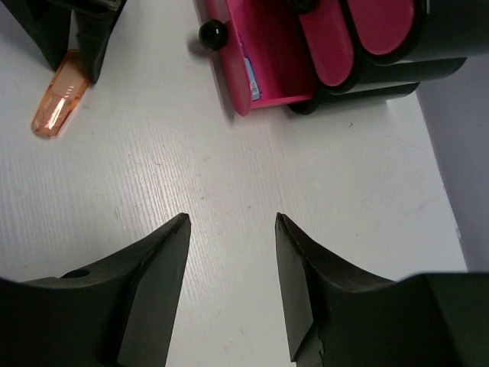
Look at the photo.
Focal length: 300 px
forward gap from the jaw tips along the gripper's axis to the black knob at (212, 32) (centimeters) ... 23.2
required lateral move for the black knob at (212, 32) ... left
